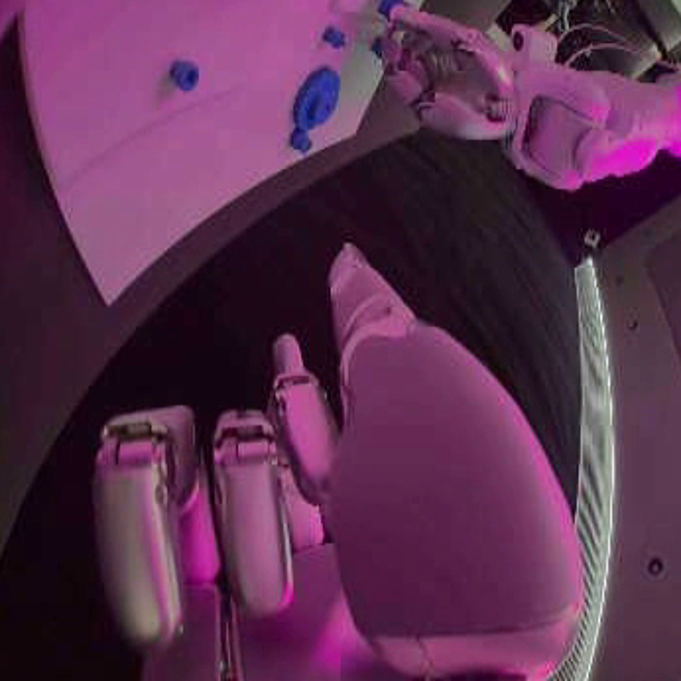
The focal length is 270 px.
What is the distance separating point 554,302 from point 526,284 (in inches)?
16.93

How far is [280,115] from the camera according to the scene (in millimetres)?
232

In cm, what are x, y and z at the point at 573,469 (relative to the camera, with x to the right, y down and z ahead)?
(138.2, 57.5, 110.4)

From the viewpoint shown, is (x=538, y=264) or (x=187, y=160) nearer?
(x=187, y=160)

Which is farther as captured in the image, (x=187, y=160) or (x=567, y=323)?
(x=567, y=323)

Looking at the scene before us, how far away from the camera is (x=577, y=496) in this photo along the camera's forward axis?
42.05 inches

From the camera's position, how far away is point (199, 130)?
167 millimetres

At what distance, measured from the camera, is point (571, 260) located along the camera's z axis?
207.5 cm

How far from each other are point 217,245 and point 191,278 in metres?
0.045

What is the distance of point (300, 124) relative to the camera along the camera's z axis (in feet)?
0.822

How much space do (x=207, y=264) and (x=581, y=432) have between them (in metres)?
2.058

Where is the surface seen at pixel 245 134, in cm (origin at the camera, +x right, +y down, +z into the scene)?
(-8.9, -15.2, 21.3)

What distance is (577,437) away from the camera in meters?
1.204

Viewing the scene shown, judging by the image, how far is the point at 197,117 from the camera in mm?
157

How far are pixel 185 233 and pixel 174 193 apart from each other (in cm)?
5.6

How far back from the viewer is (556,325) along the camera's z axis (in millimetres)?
1388

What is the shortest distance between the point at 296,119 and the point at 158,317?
8.79 inches

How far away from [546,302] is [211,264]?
1.843 metres

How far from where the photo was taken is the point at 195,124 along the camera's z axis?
0.527 ft

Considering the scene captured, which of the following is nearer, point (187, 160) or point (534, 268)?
point (187, 160)

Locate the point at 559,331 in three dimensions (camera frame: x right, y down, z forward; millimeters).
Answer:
(1461, -94, 1405)
